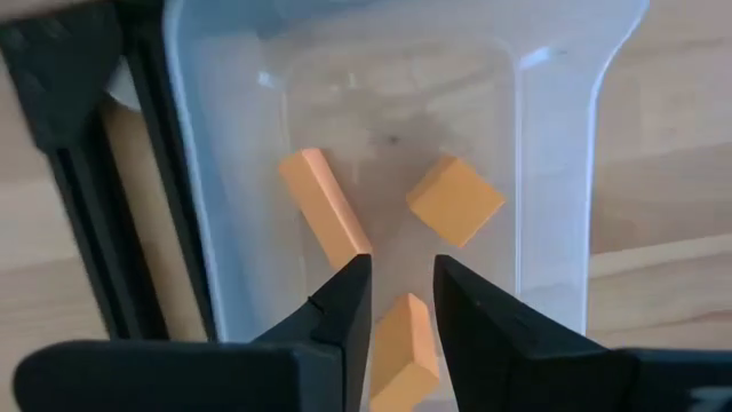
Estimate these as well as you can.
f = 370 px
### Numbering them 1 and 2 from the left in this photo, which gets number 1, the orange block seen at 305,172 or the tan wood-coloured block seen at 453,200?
The orange block.

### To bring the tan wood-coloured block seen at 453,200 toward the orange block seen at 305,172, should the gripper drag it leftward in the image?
Yes.

